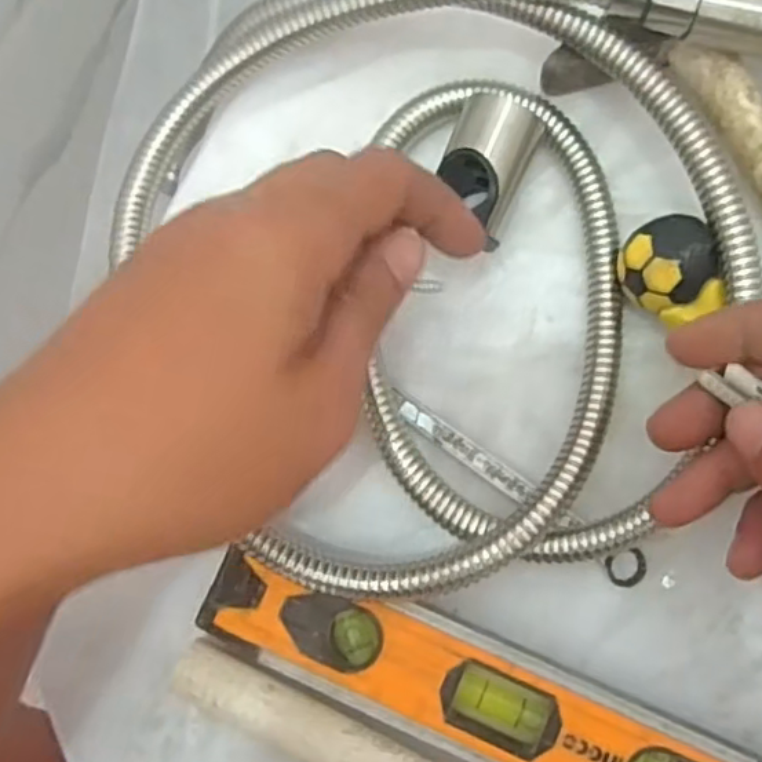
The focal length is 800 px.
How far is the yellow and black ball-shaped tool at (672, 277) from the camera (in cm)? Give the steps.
Edge pixels: (673, 213), (673, 327)
Physical size parallel to the image plane ≈ 4.1 cm
Size in the image = 327 - 213 = 114 px
Distance from the camera = focal length * physical size / size in the image = 800 * 4.1 / 114 = 28.8 cm
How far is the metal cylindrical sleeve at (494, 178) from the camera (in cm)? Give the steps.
Edge pixels: (502, 90), (490, 247)
Physical size parallel to the image plane ≈ 5.9 cm
Size in the image = sqrt((502 - 490)^2 + (247 - 90)^2) = 157 px
Distance from the camera = focal length * physical size / size in the image = 800 * 5.9 / 157 = 30.1 cm
